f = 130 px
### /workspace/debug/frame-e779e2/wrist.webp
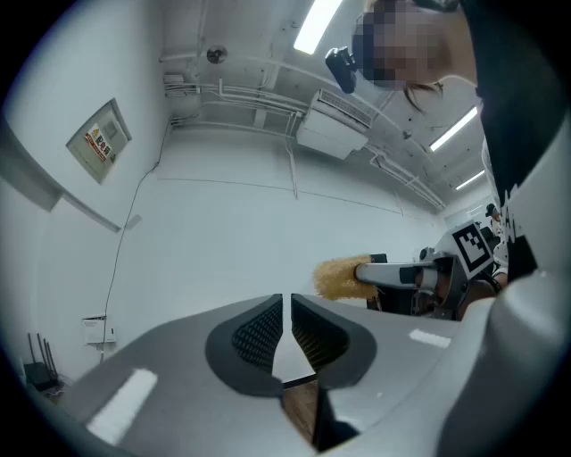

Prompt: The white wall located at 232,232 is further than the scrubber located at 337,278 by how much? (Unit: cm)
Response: 105

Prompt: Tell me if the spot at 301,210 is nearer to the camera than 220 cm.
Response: Yes

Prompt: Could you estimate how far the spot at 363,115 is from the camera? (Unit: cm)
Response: 138

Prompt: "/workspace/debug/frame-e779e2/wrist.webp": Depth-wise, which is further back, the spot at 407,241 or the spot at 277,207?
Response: spot at 407,241

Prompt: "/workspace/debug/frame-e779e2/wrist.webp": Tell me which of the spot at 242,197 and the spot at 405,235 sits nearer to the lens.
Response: spot at 242,197

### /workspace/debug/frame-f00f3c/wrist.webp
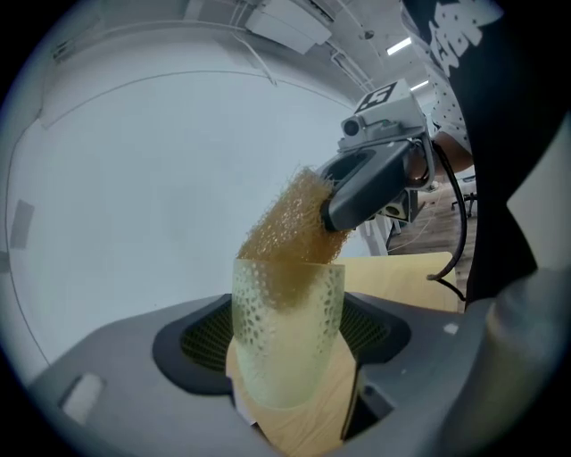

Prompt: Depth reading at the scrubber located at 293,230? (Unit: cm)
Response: 8

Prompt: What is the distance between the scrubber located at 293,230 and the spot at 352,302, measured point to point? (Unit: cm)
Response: 5

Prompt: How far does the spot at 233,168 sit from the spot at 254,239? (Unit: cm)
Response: 60

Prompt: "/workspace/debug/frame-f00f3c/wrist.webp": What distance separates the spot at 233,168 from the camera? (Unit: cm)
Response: 57

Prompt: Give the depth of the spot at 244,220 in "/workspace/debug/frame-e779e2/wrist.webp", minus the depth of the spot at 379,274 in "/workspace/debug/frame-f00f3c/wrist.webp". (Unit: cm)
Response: 92

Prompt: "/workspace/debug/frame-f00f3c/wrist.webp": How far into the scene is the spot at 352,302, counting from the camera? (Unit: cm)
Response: 6

